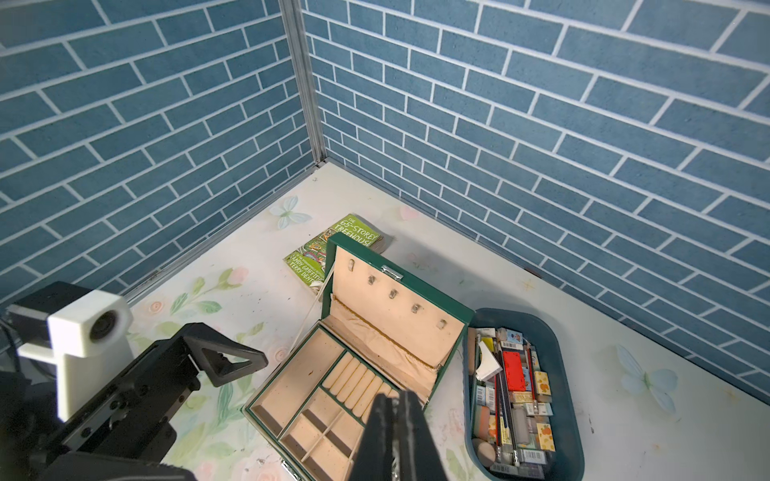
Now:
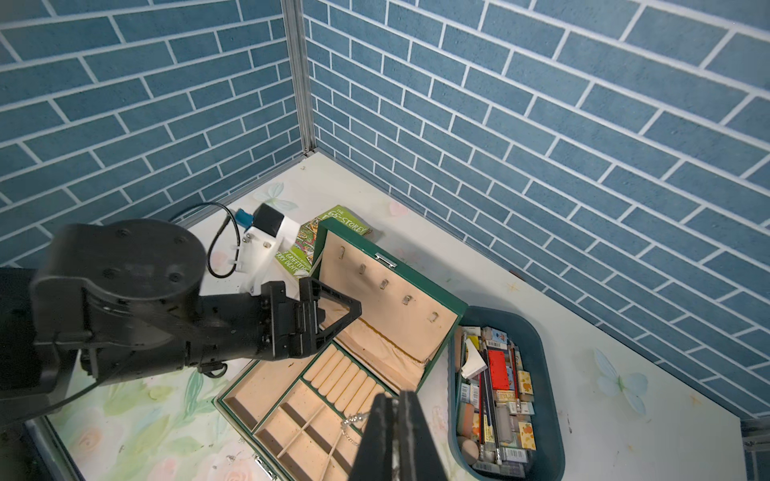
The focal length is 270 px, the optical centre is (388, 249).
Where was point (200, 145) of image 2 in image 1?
[219, 168]
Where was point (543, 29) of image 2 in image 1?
[540, 26]
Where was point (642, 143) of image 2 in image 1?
[654, 133]
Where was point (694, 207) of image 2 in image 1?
[716, 196]
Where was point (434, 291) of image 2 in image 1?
[440, 300]
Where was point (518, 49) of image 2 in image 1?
[516, 48]
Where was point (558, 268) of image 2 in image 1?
[575, 263]
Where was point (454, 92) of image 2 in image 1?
[455, 95]
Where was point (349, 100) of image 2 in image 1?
[354, 110]
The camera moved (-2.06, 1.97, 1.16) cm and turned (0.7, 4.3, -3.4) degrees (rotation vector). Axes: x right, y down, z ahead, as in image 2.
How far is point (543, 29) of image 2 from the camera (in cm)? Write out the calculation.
Same point in image 1: (540, 26)
Lens distortion: small, but non-square pixels can throw off triangulation
Depth by eye: about 39.4 cm
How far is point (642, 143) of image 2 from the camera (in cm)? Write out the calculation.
Same point in image 1: (654, 133)
Lens distortion: small
Corrected for the turn = (654, 133) rotated by (-0.7, -4.3, 3.4) degrees = (621, 159)
Shift in x = 621 - 642 = -21 px
Pixels from centre = 621 - 388 = 233 px
Depth = (focal length * move right - pixels from centre * move ahead) / shift = (270 * (-2.06) - 233 * 1.16) / (-21) = (-556.2 - 270.28) / (-21) = -826.48 / (-21) = 39.4 cm
